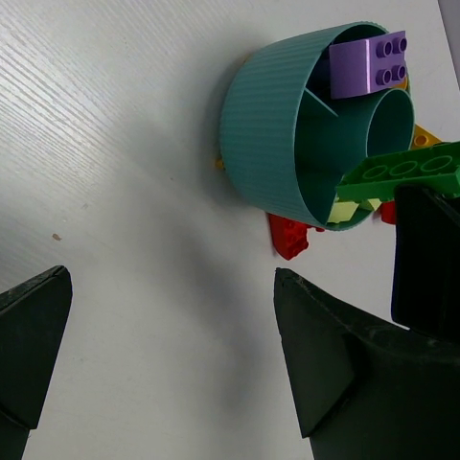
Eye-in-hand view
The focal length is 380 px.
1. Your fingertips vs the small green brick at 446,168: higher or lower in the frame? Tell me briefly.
The fingertips are lower in the frame.
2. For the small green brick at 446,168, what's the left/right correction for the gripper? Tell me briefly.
Should be 11.9 cm right.
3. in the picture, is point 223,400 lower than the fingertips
Yes.
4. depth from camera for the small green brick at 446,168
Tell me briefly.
Approximately 16.2 cm.
